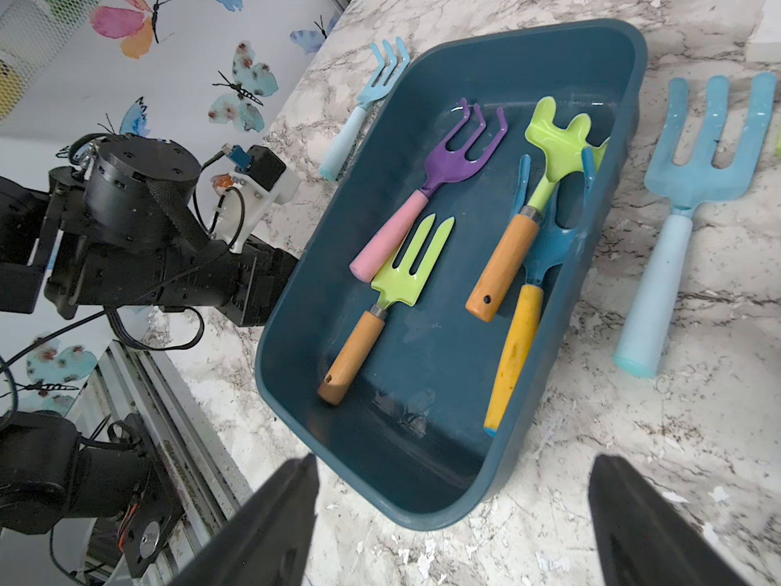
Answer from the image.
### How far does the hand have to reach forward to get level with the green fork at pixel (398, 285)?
approximately 25.4 cm

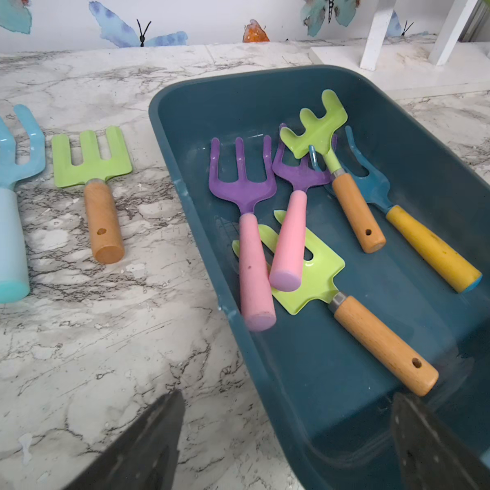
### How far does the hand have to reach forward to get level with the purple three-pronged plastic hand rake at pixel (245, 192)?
approximately 21.2 cm

